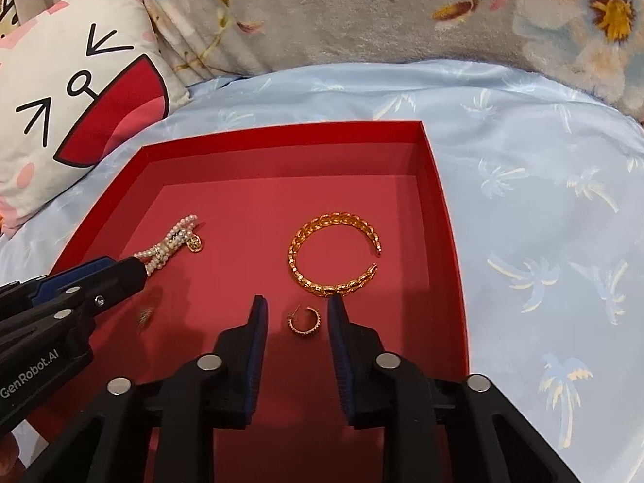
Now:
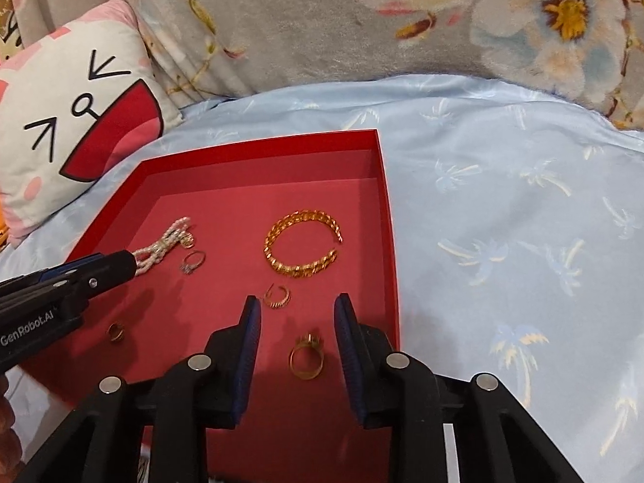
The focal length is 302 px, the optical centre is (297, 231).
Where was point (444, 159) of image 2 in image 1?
[489, 159]
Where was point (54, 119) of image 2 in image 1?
[48, 100]
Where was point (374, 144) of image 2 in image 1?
[419, 138]
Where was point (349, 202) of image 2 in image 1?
[386, 203]
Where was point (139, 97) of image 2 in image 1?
[142, 74]
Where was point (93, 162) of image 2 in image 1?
[91, 144]
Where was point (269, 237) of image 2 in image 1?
[294, 245]
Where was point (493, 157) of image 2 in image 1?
[540, 161]
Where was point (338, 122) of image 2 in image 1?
[370, 108]
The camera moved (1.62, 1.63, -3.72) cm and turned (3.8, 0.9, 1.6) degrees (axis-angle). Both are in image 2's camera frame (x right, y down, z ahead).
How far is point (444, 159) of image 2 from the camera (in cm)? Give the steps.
In image 1: (489, 159)
Lens distortion: too large to triangulate
Depth by eye: about 24.8 cm
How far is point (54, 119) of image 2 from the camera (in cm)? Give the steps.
In image 1: (48, 100)
Lens distortion: too large to triangulate
Depth by eye: about 31.1 cm
